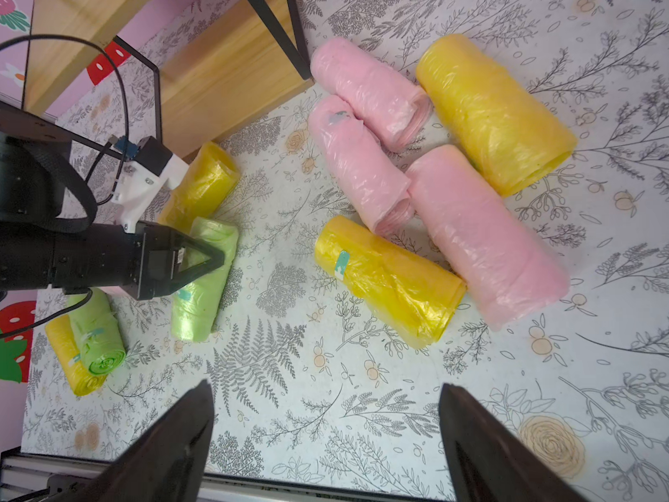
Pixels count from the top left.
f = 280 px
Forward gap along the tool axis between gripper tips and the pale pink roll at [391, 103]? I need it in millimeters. 220 mm
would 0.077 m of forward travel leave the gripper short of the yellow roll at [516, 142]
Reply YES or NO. YES
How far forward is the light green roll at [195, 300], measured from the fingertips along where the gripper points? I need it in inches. 8.3 in
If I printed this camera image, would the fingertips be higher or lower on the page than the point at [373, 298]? Lower
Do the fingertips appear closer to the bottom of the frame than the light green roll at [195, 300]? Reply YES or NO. YES
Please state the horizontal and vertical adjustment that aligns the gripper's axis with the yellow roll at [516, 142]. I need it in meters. 0.143 m right, 0.059 m up
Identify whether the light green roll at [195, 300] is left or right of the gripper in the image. Left
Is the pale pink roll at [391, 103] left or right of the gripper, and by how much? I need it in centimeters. 6.0 cm right
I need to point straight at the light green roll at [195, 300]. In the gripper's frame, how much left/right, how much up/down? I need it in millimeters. 155 mm left, 118 mm down
